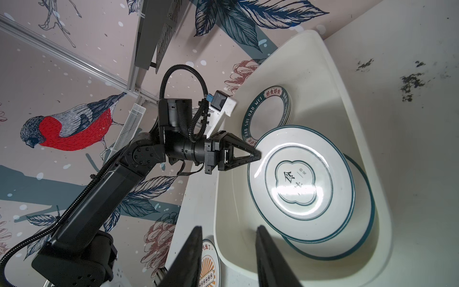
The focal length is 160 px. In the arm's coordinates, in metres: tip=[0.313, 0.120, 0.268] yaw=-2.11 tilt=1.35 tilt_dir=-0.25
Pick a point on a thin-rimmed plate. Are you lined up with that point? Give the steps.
Thin-rimmed plate: pixel (300, 177)
Going straight down, the gripper lands at: (378, 266)
Gap right in the image ≈ -0.028 m
Gap up in the image ≈ 0.111 m
Image right, in the arm's axes = (cos(yaw), sin(yaw)) = (cos(-2.11), sin(-2.11)) = (-0.513, -0.858)
Image up, in the arm's axes = (-sin(yaw), cos(yaw)) = (0.858, -0.513)
Move = gap right × image right + gap up × image up = -0.028 × (-0.513, -0.858) + 0.111 × (0.858, -0.513) = (0.110, -0.033) m
Target = tip + move = (0.313, 0.120) + (0.110, -0.033) = (0.423, 0.087) m
Length of the move = √(0.110² + (-0.033)²) = 0.115 m
Lined up (within 0.02 m)? 0.115 ≥ 0.02, so no
